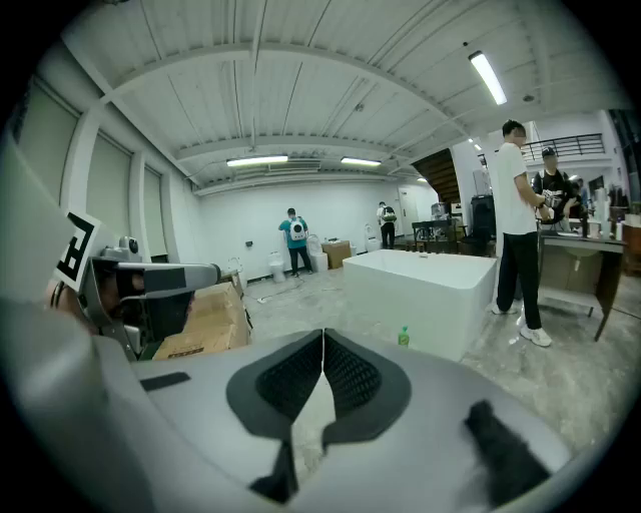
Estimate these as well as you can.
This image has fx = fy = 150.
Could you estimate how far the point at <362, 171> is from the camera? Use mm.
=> 4507 millimetres or so.
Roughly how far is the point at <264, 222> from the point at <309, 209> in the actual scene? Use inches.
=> Estimated: 52.3 inches.
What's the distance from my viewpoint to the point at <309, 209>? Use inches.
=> Estimated at 168.6 inches.
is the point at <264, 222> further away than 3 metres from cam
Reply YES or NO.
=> YES
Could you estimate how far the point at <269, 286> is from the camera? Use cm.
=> Maybe 328.9 centimetres.
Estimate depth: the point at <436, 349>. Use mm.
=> Close to 802 millimetres.
